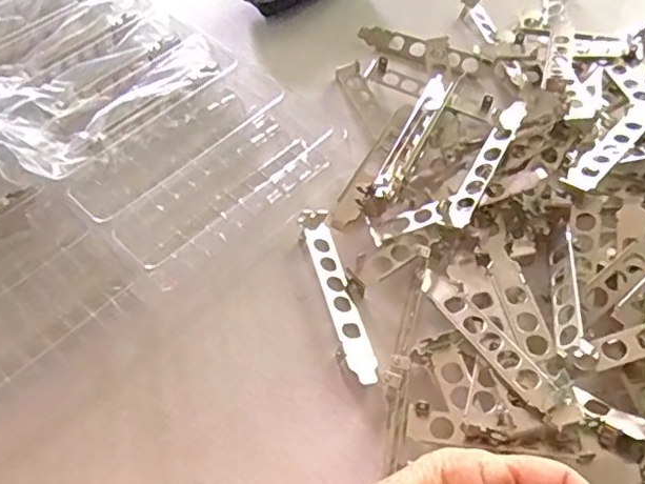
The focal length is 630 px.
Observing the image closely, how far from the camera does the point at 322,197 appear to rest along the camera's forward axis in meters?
0.444

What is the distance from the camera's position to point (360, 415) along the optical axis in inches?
14.06

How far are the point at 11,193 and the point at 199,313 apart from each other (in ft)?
0.496

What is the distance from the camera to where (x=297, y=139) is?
47.7 cm

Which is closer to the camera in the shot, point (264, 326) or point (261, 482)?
point (261, 482)

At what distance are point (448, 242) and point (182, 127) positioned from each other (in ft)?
0.727

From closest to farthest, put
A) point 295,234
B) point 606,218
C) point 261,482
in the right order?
point 261,482
point 606,218
point 295,234

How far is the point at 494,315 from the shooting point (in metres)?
0.365

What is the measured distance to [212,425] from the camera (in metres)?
0.363

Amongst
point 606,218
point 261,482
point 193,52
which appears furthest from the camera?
point 193,52

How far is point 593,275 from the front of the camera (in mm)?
373

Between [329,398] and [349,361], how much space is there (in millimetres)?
24

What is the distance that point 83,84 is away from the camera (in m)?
0.492

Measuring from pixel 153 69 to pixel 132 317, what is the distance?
195 mm

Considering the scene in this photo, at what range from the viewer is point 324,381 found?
1.208 feet

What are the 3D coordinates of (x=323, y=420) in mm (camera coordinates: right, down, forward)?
(1, 101, 358)

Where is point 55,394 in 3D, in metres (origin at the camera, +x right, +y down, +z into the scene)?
(-0.154, 0.088, 0.376)

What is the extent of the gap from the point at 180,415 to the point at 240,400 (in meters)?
0.035

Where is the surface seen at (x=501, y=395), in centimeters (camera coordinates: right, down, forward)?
(9.6, 8.2, 33.4)

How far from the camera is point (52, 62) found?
49.9cm

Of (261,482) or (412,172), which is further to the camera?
(412,172)

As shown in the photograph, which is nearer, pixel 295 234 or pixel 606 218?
pixel 606 218

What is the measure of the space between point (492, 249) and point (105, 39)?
35.3 centimetres
